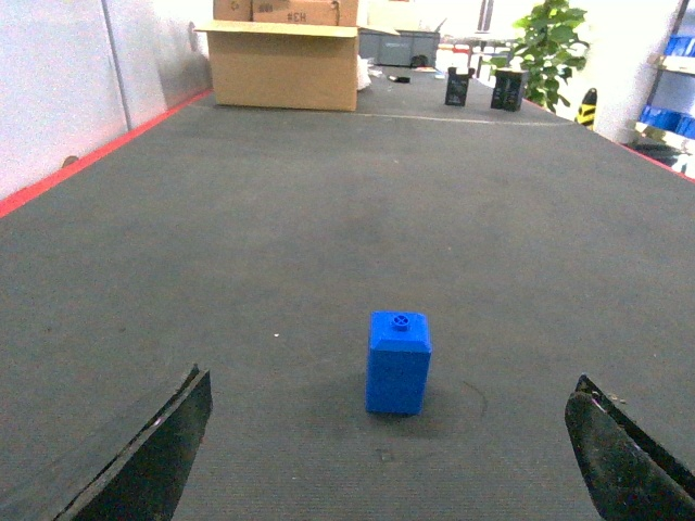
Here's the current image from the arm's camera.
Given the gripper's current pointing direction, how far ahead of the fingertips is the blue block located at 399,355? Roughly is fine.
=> 17 cm
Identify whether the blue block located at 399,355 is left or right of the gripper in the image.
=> right
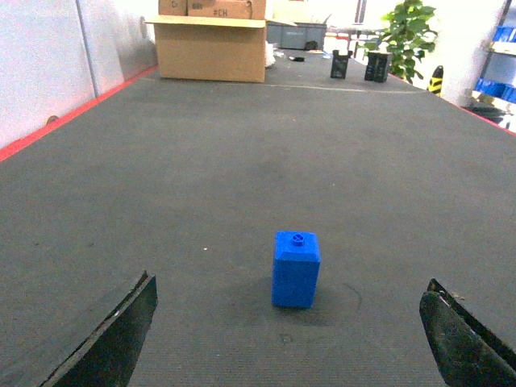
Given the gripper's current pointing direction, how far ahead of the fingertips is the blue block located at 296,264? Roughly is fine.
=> 17 cm
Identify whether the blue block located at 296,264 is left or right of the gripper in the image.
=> right
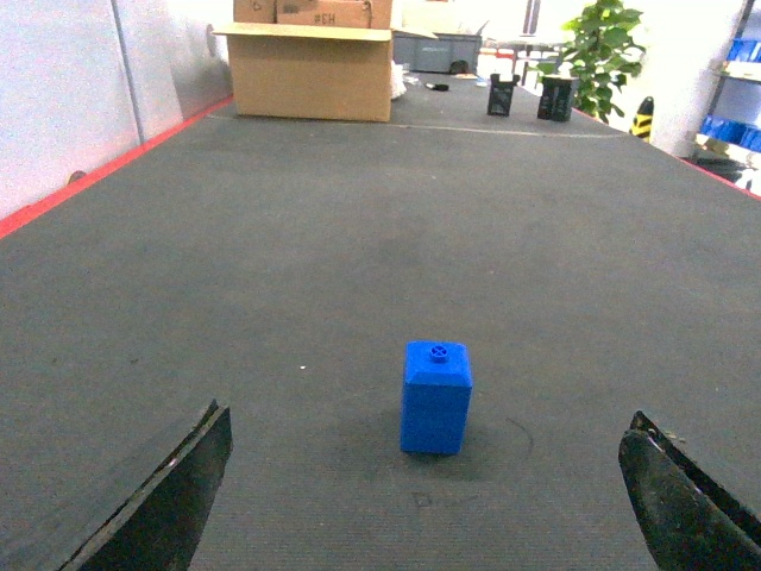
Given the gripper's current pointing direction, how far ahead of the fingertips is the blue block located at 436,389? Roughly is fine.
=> 17 cm
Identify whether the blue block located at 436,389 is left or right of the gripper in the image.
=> right
